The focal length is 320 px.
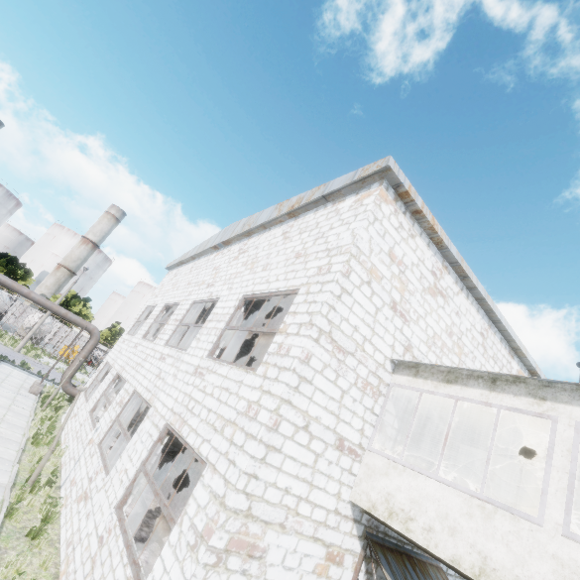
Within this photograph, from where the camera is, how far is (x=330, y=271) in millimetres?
6803

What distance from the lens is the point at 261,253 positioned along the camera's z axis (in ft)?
35.1

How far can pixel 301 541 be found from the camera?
5.54m

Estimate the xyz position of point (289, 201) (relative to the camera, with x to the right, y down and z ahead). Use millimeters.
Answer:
(-30, -3013, 10909)

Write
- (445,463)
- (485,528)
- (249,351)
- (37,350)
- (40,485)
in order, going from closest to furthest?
1. (485,528)
2. (445,463)
3. (40,485)
4. (249,351)
5. (37,350)

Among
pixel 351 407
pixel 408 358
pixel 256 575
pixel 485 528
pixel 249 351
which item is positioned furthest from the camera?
pixel 249 351

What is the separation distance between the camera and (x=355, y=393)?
6559mm

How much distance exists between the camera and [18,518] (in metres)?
8.07

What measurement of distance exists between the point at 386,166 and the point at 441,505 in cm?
668

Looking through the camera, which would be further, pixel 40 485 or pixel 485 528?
pixel 40 485

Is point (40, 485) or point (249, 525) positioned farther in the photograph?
point (40, 485)

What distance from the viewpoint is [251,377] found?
649cm

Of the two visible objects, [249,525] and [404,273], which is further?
[404,273]

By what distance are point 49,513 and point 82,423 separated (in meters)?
5.94

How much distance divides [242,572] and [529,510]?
539 inches

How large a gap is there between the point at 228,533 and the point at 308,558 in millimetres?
1878

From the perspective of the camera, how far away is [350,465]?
6344 millimetres

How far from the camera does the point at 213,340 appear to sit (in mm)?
9068

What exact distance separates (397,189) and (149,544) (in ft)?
40.8

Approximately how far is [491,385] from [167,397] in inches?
314

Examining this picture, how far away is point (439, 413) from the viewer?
833 cm

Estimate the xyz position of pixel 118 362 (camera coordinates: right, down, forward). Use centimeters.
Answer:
(-895, 378, 1637)

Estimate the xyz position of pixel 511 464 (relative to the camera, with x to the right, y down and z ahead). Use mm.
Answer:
(7420, 5855, 10625)
